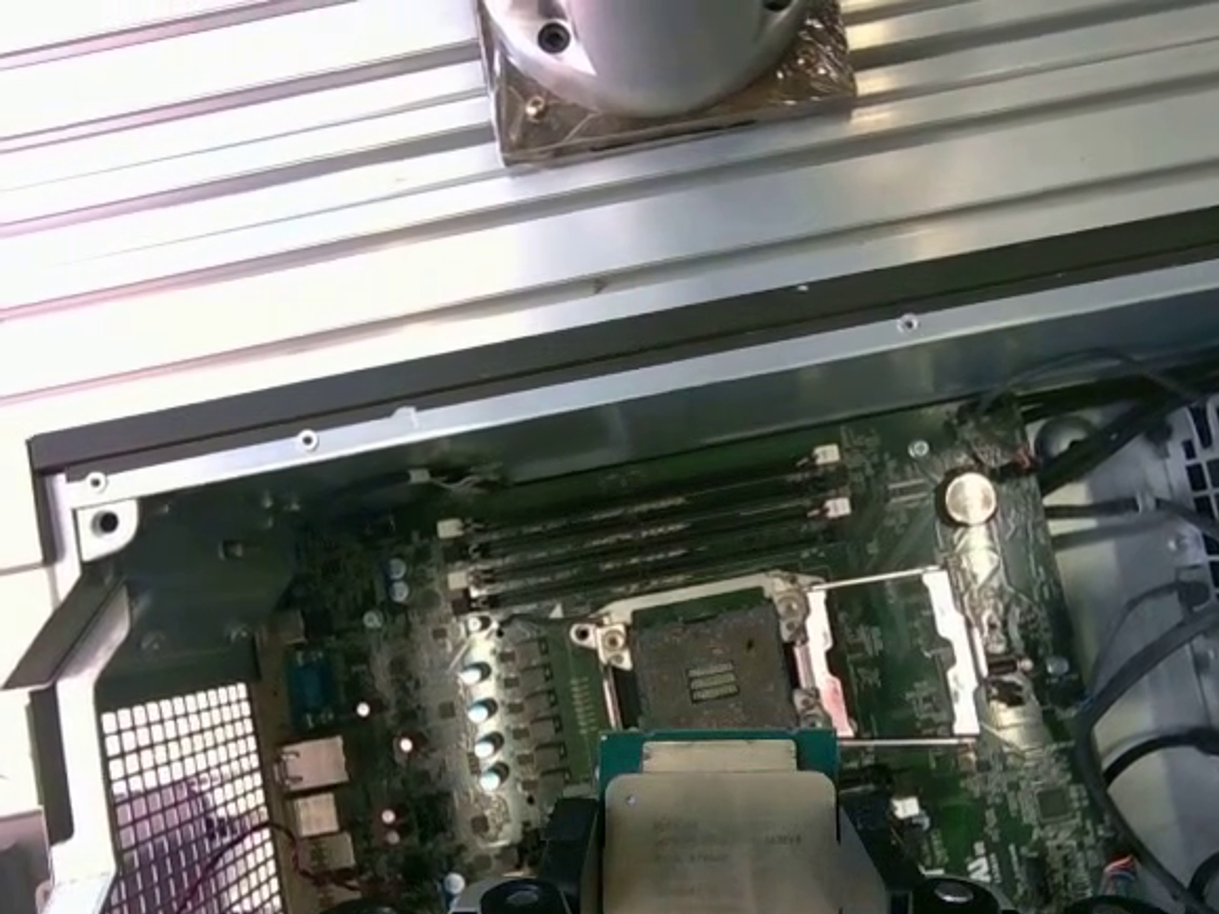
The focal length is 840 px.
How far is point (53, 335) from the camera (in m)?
0.366
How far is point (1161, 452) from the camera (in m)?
0.347
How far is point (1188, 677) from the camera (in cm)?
33.9
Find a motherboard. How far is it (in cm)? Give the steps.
Location: (852, 578)
Endpoints: (294, 742), (1071, 655)
Apparent span = sqrt((1071 - 294)**2 + (742 - 655)**2) = 782 px
True span ~ 29.8 cm
Distance from the camera = focal length * true span / apparent span = 840 * 29.8 / 782 = 32.0 cm
